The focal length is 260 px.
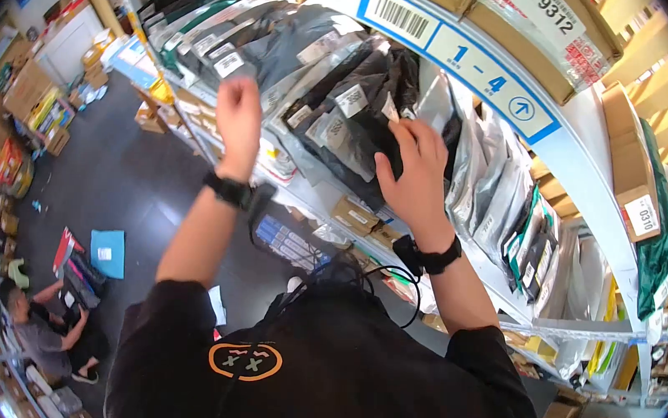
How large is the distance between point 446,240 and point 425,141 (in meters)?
0.136

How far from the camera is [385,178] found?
0.338 metres

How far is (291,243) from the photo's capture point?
4.587 ft

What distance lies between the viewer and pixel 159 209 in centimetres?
136.2

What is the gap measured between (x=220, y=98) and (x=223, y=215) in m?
0.167

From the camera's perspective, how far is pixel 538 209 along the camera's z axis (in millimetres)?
545

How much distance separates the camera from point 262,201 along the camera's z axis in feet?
1.254

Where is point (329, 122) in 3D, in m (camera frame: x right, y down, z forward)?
(-0.008, -0.155, 0.439)

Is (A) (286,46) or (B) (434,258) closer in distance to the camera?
(B) (434,258)

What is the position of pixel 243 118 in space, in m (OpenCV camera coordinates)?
(-0.122, -0.122, 0.315)

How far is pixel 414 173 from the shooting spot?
1.035 feet

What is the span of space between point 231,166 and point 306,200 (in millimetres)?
559

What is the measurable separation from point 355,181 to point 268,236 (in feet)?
3.282

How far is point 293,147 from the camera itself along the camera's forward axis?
1.611 feet

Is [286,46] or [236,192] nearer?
[236,192]

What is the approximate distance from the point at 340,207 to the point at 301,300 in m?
0.338

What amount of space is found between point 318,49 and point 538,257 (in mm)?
742

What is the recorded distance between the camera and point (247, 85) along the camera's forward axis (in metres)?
0.320

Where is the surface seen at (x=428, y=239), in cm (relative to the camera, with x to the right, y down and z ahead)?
(13.0, 4.2, 33.0)

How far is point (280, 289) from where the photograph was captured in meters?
1.312
